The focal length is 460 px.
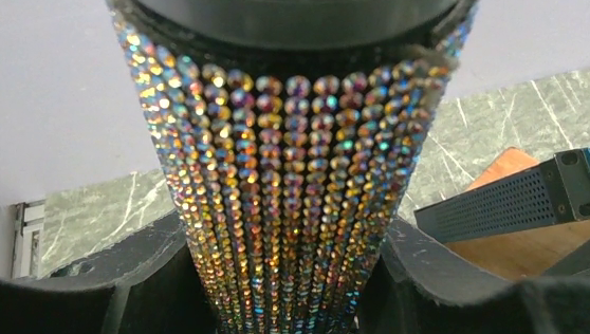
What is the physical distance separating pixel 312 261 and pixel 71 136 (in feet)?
1.868

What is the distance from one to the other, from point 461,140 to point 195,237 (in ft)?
2.147

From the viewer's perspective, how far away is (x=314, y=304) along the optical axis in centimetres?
9.0

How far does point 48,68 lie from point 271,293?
50.4 centimetres

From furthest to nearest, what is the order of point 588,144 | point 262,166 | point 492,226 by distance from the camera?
point 588,144
point 492,226
point 262,166

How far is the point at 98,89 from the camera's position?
53.3 centimetres

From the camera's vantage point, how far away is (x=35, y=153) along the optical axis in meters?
0.574

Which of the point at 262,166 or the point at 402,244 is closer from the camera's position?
the point at 262,166

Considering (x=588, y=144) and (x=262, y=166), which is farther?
(x=588, y=144)

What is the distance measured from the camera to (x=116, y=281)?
70 millimetres

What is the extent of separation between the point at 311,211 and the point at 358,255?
0.019 m

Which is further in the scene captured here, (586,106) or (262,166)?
(586,106)

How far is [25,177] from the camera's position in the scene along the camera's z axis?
1.958 feet

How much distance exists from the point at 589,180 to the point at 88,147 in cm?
54.6

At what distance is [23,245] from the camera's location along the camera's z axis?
59.1 centimetres

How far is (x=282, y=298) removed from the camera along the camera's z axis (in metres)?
0.088

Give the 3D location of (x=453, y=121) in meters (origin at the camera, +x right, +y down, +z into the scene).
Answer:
(0.248, -0.072, 0.701)

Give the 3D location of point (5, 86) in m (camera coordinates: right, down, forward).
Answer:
(-0.313, -0.088, 0.497)

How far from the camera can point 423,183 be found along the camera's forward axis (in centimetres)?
62.7

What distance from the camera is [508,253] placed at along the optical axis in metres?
0.542

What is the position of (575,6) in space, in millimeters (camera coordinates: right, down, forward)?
(430, -244, 662)

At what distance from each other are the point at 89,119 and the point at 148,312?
21.27 inches

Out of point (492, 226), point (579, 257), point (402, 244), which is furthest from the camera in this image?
point (492, 226)
